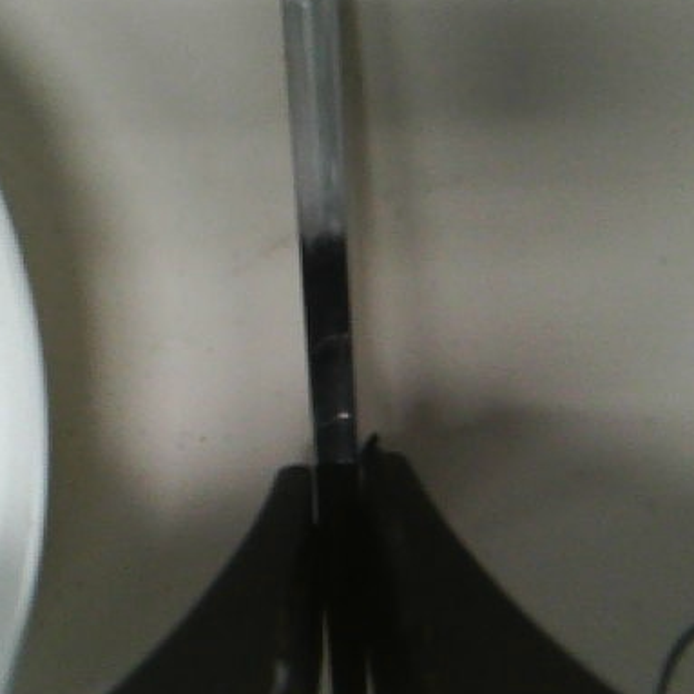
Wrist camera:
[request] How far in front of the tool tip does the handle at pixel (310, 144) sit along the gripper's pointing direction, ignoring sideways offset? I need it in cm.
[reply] 3.2 cm
